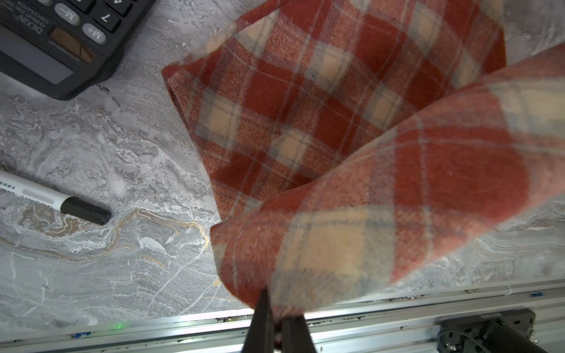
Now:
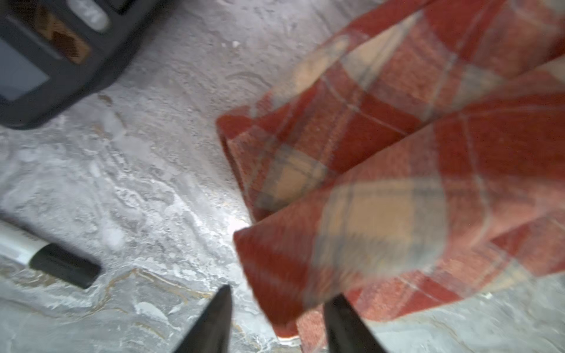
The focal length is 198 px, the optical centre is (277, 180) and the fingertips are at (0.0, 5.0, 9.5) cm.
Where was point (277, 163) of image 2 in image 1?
[206, 103]
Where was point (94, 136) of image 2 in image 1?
[99, 115]
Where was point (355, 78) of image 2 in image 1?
[249, 49]
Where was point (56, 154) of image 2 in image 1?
[74, 131]
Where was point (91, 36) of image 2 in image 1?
[96, 47]
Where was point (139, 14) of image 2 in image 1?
[122, 32]
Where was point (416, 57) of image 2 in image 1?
[286, 37]
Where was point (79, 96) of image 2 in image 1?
[89, 83]
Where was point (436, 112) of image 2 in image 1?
[301, 67]
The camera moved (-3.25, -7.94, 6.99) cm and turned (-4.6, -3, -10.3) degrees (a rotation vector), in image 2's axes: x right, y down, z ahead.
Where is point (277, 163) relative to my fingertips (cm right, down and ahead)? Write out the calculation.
In image 1: (206, 103)
Lens distortion: small, but non-square pixels can throw off triangulation
Depth by eye ≈ 10.4 cm
Right of the camera = (x - centre x) × depth / focal length = (277 - 277) × 10.4 / 198 = 0.0 cm
Down from the camera = (y - centre y) × depth / focal length = (163 - 180) × 10.4 / 198 = -0.9 cm
From the fingertips = (right, down, depth) - fingertips = (0.0, -0.9, 10.4) - (0.0, 5.0, 9.5) = (0.0, -5.9, 0.9) cm
Between the fingers? no
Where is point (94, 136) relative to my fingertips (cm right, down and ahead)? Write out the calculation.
In image 1: (99, 115)
Lens distortion: small
Corrected for the turn = (99, 115) rotated by (4.6, 3, 10.3) degrees = (126, 70)
Shift in y = 70 - 136 = -66 px
Pixels from centre = 70 - 180 = -110 px
Depth = (focal length × move down - pixels from centre × move ahead) / shift = (198 × (-7.94) - (-110) × 6.99) / (-66) = (-1572.12 - (-768.9)) / (-66) = -803.22 / (-66) = 12.2 cm
Right of the camera ≈ -11.3 cm
Down from the camera ≈ -2.5 cm
From the fingertips = (right, down, depth) - fingertips = (-11.3, -2.5, 12.2) - (0.0, 5.0, 9.5) = (-11.3, -7.5, 2.7) cm
Between the fingers? no
